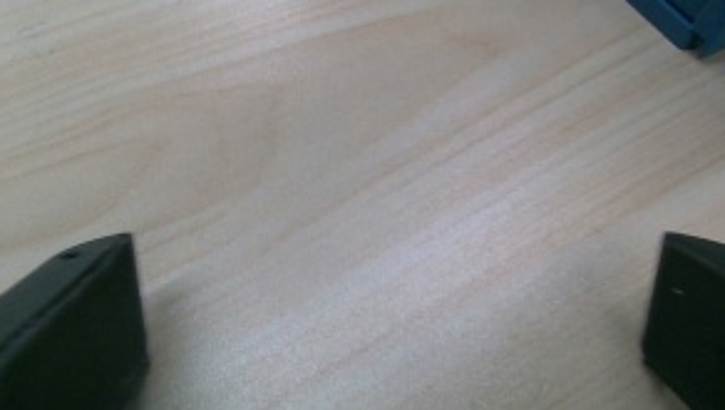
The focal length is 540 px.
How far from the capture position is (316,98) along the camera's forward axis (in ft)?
0.408

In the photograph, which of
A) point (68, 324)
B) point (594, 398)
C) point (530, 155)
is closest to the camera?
point (68, 324)

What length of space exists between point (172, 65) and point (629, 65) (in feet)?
0.358

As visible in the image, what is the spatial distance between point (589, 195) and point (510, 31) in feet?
0.157

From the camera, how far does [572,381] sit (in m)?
0.096

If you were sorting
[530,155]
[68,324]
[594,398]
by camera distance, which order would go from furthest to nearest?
[530,155] → [594,398] → [68,324]

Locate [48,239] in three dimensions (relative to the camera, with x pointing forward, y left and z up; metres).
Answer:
(0.105, 0.063, -0.007)

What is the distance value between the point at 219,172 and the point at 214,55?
33 mm

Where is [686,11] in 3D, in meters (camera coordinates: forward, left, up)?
(0.131, -0.076, 0.046)

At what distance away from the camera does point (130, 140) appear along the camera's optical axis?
117mm

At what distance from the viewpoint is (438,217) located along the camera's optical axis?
0.111 m

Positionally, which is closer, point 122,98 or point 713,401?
point 713,401

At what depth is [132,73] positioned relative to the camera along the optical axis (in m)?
0.126

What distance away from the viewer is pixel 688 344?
0.079 metres

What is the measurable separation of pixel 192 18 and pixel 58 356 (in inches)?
3.87

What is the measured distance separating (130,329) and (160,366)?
0.018 metres

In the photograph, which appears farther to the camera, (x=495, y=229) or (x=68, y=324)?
(x=495, y=229)

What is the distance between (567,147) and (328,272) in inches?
2.34

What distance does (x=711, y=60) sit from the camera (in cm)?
13.4

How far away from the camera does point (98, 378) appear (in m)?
0.070

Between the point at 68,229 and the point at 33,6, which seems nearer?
the point at 68,229

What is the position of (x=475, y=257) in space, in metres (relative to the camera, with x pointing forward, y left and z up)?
(0.107, -0.022, -0.010)

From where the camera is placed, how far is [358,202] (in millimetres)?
112
